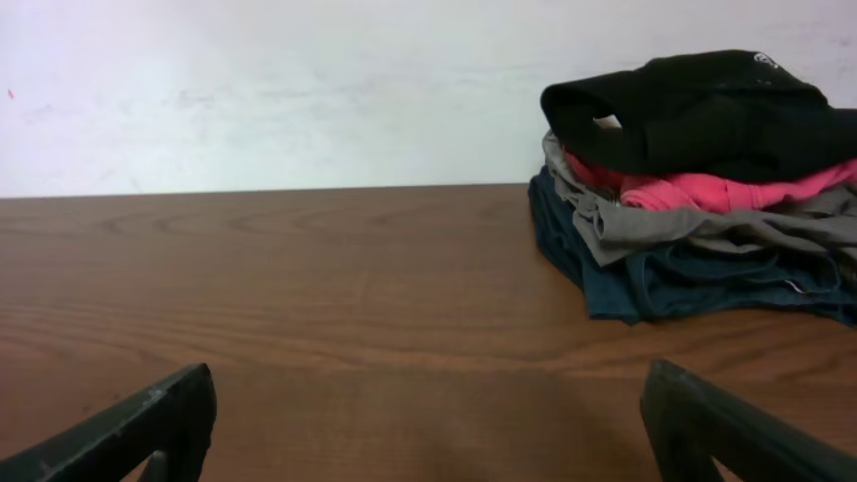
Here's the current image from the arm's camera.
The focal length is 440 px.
Q1. Is the target, the black garment near 721,118, left or right of where the fingers are?
Options: left | right
A1. right

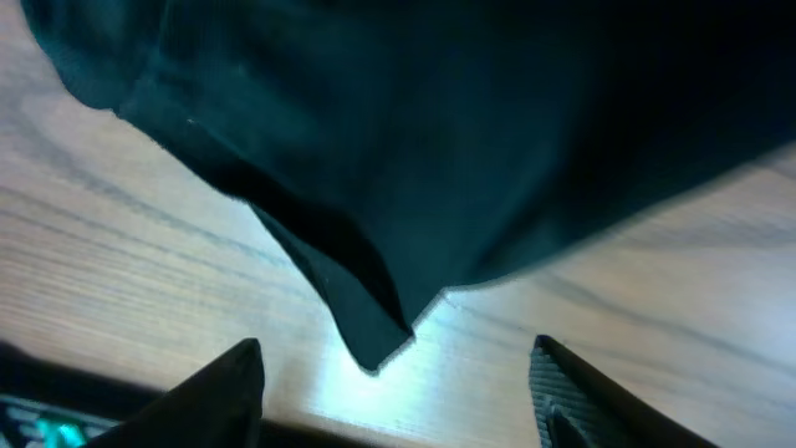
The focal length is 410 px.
Q2. Is the target, the black garment near 438,135, left or right of where the fingers are?
Options: right | left
A2. right

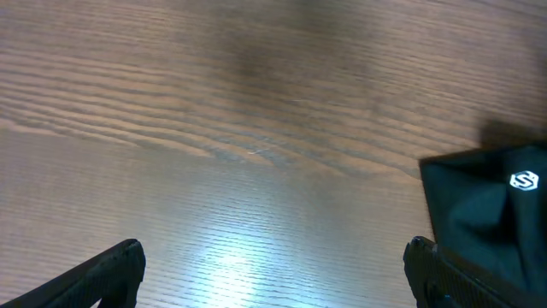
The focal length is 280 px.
Q3. Is the target, the black garment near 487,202, left or right of where the fingers are?
Options: right | left
A3. right

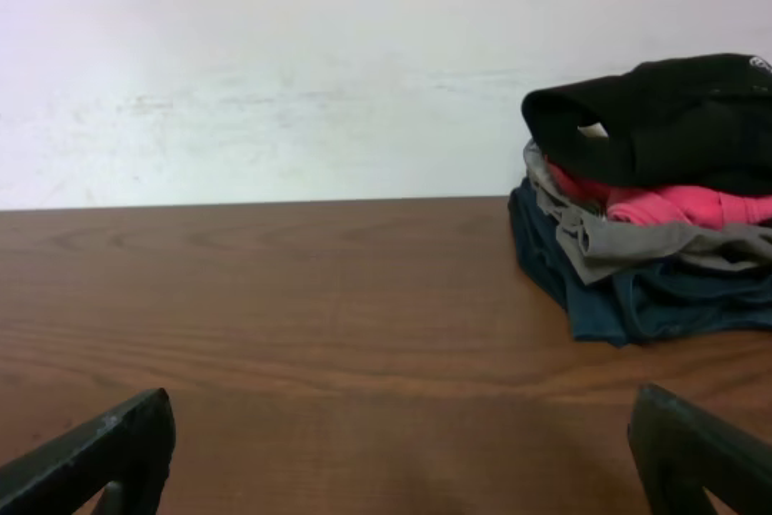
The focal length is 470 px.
Q4. Is the target, the black garment near 711,122, left or right of where the fingers are?
Options: left | right
A4. right

